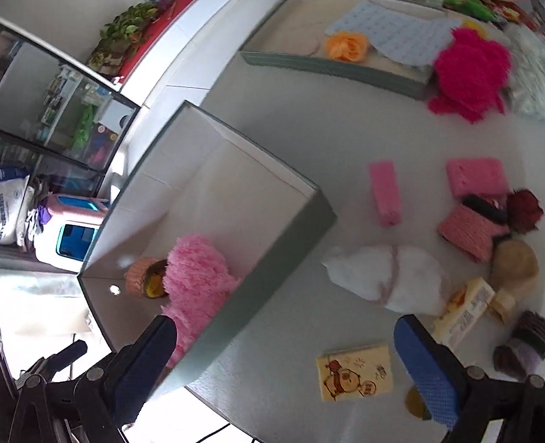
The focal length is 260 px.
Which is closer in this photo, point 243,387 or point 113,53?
point 243,387

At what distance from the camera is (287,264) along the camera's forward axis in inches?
9.13

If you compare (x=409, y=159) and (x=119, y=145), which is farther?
(x=119, y=145)

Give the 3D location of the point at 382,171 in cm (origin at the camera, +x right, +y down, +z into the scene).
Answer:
(10.3, -4.9, 22.7)

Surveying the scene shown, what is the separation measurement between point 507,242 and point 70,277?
1573 mm

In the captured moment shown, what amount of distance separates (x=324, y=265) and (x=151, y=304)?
0.242 metres

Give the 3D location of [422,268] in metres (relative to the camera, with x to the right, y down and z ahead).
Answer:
(0.141, 0.042, 0.213)

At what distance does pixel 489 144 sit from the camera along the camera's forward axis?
20.9 centimetres

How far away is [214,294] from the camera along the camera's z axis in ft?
0.832

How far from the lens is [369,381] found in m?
0.206

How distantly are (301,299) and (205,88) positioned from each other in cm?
120.4

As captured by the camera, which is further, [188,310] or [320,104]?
[320,104]

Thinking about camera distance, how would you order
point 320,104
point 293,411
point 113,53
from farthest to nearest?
point 113,53, point 320,104, point 293,411

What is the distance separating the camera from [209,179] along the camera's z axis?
1.029ft

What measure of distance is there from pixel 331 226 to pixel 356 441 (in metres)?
0.238

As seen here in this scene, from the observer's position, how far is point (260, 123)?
12.14 inches

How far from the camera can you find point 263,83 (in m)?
0.323

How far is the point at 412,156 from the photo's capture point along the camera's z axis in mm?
240

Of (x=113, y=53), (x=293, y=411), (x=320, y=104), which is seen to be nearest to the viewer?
(x=293, y=411)

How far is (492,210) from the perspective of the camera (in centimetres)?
17.3

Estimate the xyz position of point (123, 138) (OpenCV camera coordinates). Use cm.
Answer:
(-90.9, -52.7, 135.3)

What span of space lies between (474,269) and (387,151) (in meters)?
0.151

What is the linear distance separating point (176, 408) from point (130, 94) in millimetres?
1674
